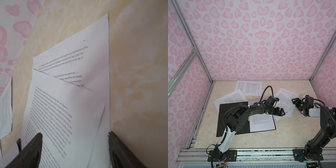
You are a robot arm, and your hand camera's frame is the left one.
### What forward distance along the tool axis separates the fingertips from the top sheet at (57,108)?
6.5 cm

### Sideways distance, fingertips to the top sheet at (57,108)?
left: 2.8 cm

